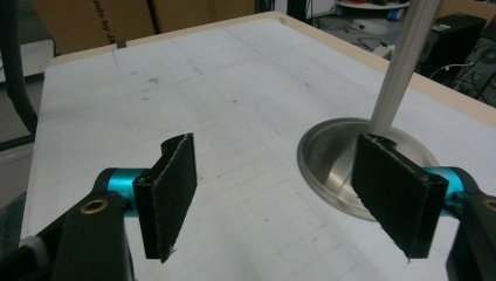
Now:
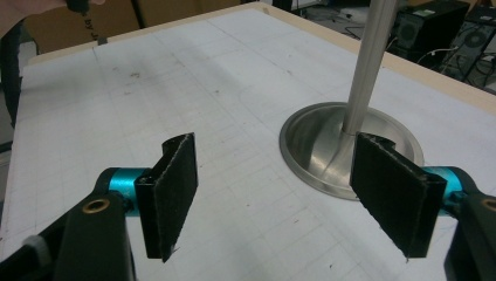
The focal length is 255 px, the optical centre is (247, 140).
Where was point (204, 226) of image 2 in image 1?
[221, 239]
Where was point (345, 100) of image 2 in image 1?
[364, 115]
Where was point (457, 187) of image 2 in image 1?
on the gripper
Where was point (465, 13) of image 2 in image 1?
[481, 29]
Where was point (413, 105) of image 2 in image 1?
[433, 125]
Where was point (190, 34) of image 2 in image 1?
[207, 42]
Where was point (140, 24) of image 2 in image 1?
[156, 27]
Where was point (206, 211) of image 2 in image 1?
[224, 223]
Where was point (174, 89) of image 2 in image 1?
[192, 97]
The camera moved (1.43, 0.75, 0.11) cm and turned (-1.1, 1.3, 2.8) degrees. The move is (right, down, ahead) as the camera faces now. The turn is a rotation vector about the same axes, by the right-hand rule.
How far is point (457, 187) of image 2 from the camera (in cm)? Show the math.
Match in image 1: it moves with the camera, so can't triangulate
Estimated depth ≈ 7.0 cm
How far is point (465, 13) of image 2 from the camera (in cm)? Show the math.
Match in image 1: (481, 29)
Lens distortion: small
Corrected for the turn = (481, 29) rotated by (1.1, -1.3, -2.8) degrees = (467, 14)
Shift in x = 467 − 465 = 2 px, too small to triangulate
Estimated depth ≈ 152.9 cm
